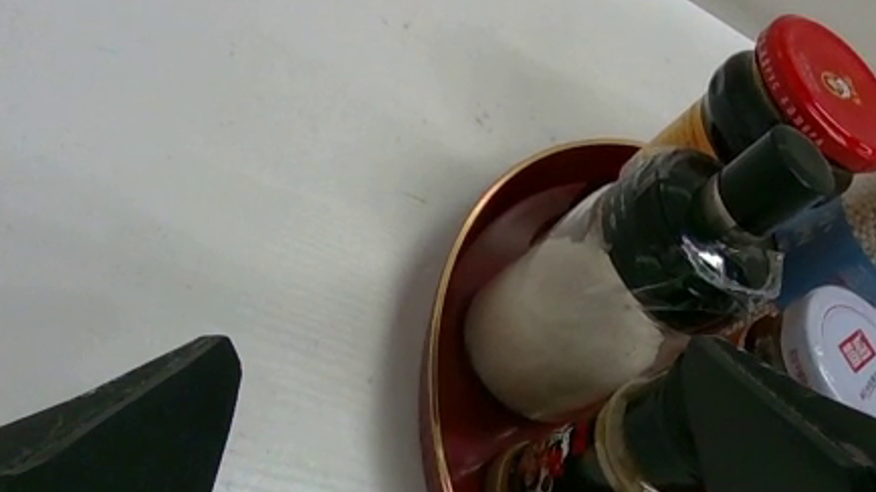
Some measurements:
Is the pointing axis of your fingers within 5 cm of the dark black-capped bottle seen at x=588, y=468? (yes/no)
no
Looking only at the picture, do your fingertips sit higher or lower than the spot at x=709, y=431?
In the picture, the fingertips appear higher than the spot at x=709, y=431.
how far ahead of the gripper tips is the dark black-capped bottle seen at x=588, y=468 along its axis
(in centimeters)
2.2 cm in the pointing direction.
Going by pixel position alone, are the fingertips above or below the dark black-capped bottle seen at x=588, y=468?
The fingertips appear above the dark black-capped bottle seen at x=588, y=468 in the photo.
